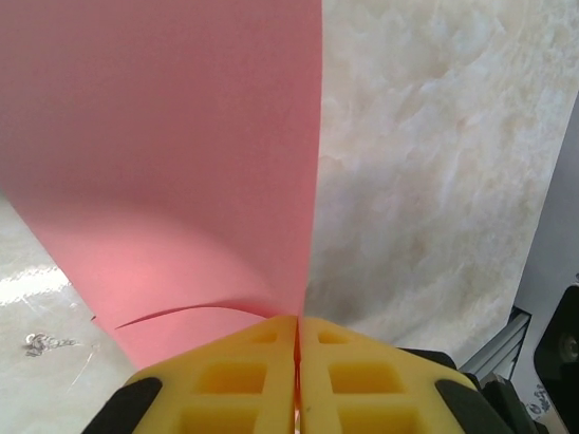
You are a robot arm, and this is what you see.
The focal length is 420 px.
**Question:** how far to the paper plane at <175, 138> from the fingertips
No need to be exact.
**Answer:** 7 centimeters

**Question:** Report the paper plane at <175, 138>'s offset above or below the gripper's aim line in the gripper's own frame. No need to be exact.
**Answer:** 3 centimeters up

